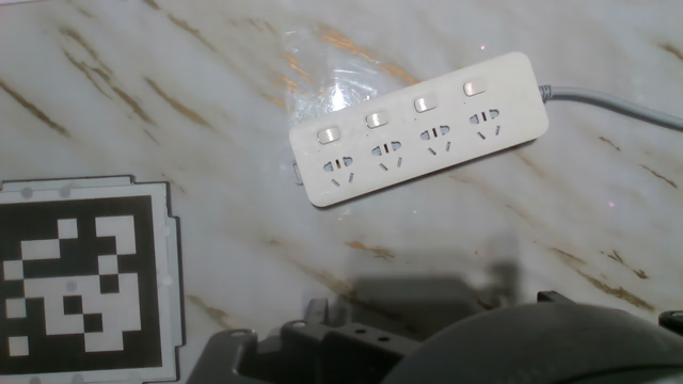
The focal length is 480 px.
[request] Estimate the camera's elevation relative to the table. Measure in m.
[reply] 0.426
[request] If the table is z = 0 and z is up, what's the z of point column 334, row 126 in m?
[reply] 0.027
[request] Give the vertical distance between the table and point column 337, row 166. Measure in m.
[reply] 0.027
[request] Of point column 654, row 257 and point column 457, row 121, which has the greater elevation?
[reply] point column 457, row 121
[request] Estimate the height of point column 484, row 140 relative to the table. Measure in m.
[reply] 0.029
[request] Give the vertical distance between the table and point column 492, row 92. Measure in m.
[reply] 0.029
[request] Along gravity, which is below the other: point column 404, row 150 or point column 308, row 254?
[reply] point column 308, row 254
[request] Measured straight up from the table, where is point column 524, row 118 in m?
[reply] 0.029
